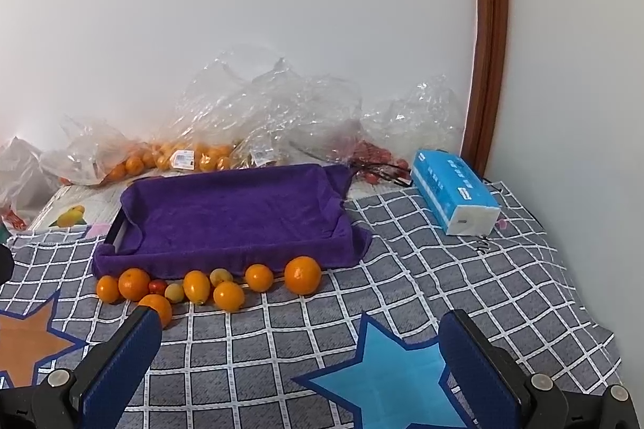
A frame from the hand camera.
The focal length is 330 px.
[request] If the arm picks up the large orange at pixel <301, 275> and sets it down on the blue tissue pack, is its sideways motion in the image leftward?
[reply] no
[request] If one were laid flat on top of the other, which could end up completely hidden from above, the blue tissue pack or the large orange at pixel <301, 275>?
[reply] the large orange
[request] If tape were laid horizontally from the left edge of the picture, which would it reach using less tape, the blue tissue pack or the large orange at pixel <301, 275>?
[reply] the large orange
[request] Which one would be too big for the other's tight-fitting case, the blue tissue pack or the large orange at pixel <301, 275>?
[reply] the blue tissue pack
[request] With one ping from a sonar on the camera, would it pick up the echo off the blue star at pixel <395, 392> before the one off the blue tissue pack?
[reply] yes
